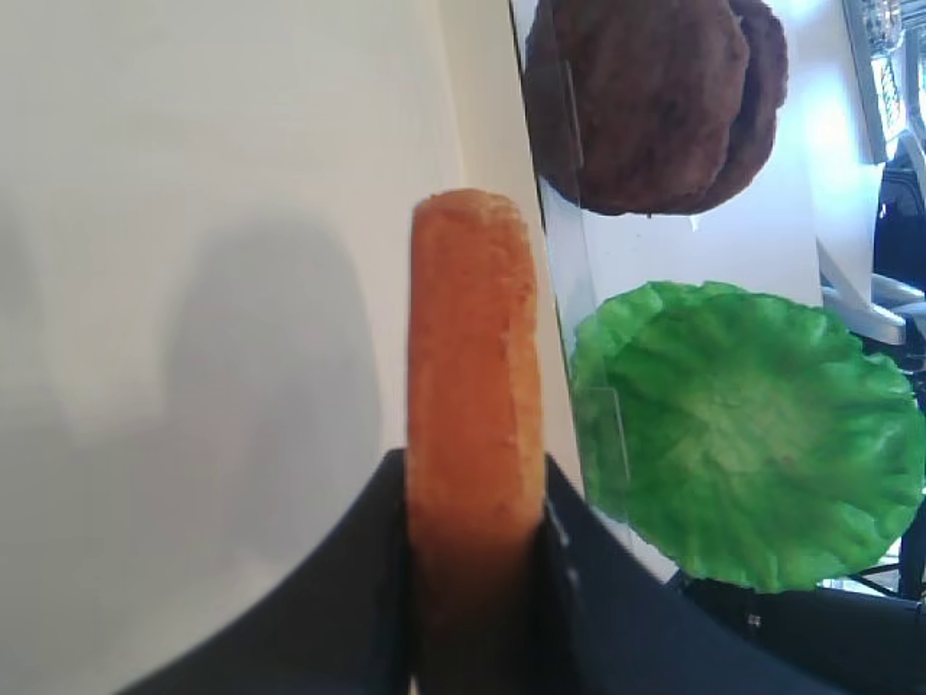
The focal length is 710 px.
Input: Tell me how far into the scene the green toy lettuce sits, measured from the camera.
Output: 275 mm
